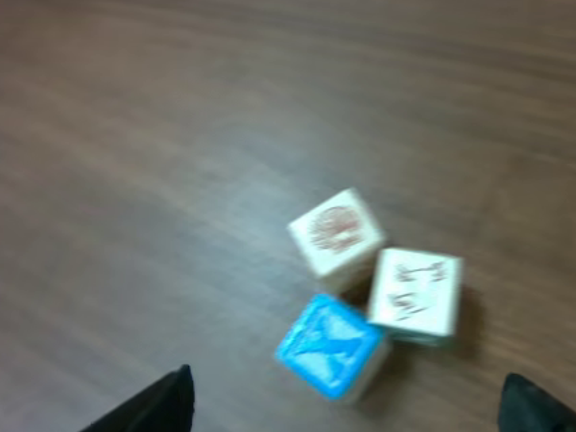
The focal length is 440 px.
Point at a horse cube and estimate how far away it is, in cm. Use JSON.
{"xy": [418, 279], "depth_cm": 16.5}
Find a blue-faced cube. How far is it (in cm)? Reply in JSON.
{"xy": [333, 350], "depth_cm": 16.0}
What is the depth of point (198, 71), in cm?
27.5
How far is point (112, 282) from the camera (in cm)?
22.6
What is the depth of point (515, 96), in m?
0.223
